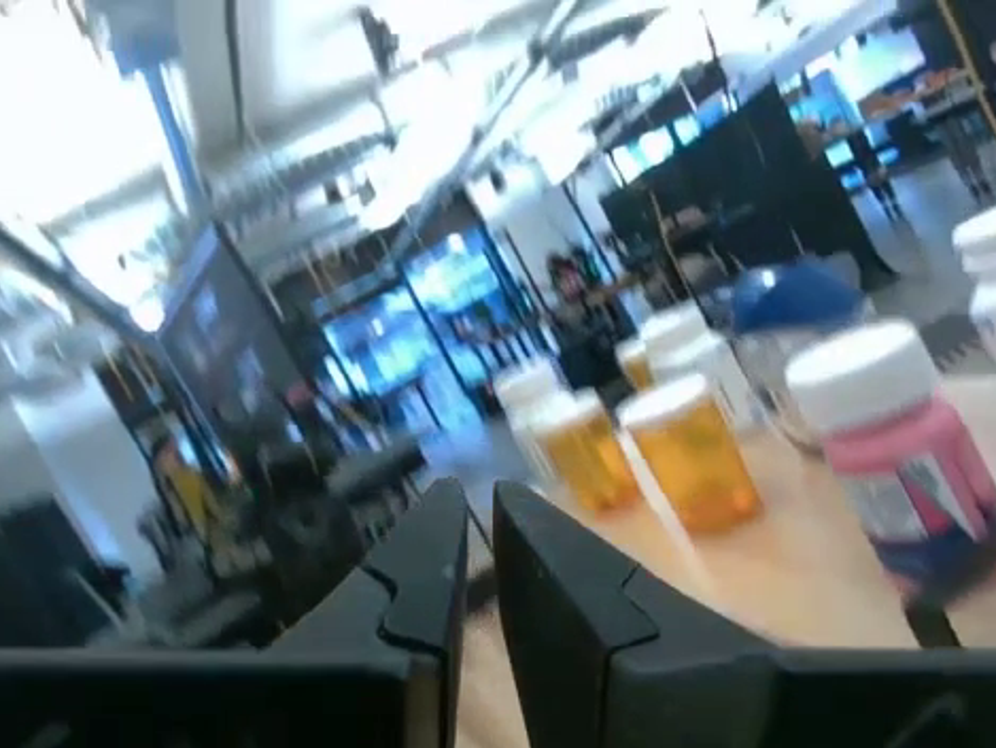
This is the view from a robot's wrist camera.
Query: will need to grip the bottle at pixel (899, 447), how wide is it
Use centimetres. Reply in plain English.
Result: Width-wise, the bottle at pixel (899, 447) comes in at 3.8 cm.
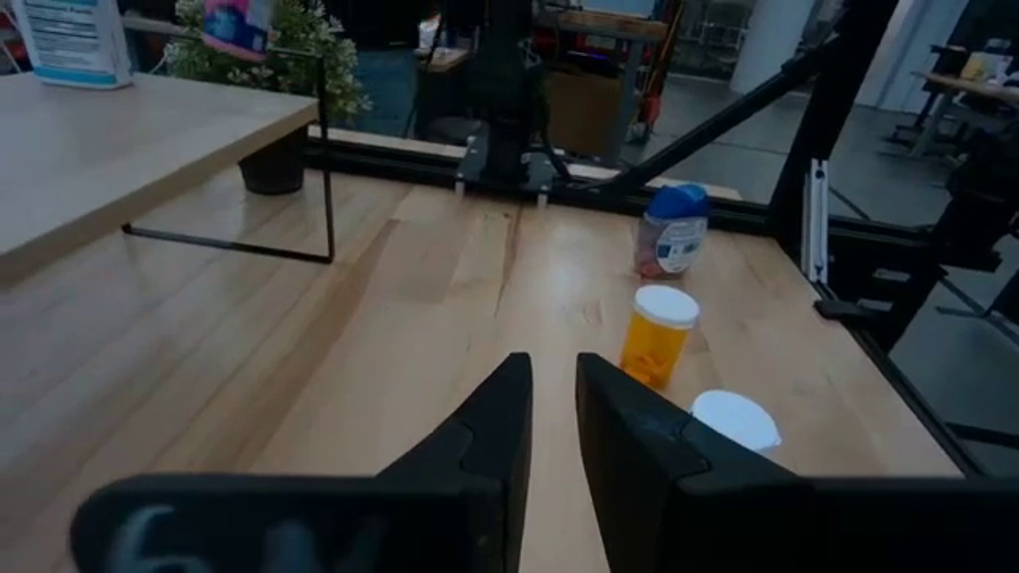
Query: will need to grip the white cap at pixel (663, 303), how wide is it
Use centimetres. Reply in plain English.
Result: Width-wise, the white cap at pixel (663, 303) comes in at 4.3 cm.
